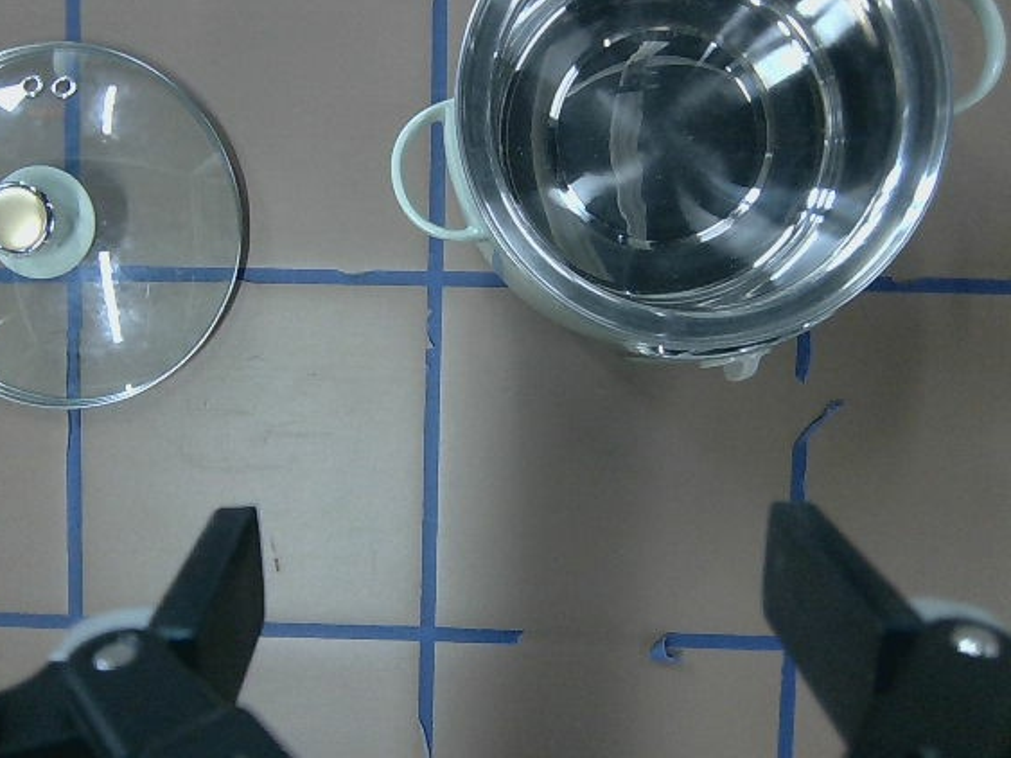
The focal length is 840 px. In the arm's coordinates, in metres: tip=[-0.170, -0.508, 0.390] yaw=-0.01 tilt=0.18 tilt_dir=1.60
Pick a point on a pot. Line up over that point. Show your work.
Pot: pixel (697, 119)
Where the gripper would land: (489, 368)
Gap right in the picture ≈ 0.124 m
Gap up in the picture ≈ 0.148 m
Picture right, in the arm's axes = (cos(yaw), sin(yaw)) = (cos(-0.01), sin(-0.01)) = (1.000, -0.010)
Picture up, in the arm's axes = (-sin(yaw), cos(yaw)) = (0.010, 1.000)
Move = gap right * picture right + gap up * picture up = 0.124 * (1.000, -0.010) + 0.148 * (0.010, 1.000) = (0.125, 0.147) m
Goal = tip + move = (-0.170, -0.508) + (0.125, 0.147) = (-0.045, -0.361) m
Distance to move = sqrt(0.125^2 + 0.147^2) = 0.193 m
Already lined up (within 0.02 m)? 0.193 >= 0.02, so no
